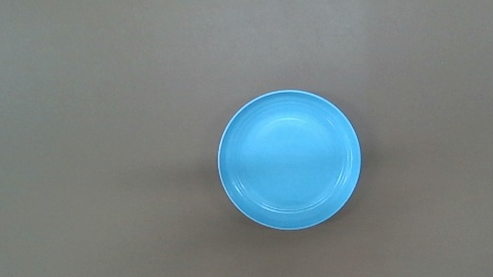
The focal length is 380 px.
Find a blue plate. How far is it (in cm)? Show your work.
Position in the image: (288, 154)
Endpoints: (218, 160), (360, 160)
Size in pixels = 360 - 218 = 142 px
Real size: about 19.6 cm
Depth = focal length * real size / size in pixels = 380 * 19.6 / 142 = 52.5 cm
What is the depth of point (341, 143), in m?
0.539
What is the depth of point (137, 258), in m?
0.582
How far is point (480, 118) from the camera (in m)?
0.544
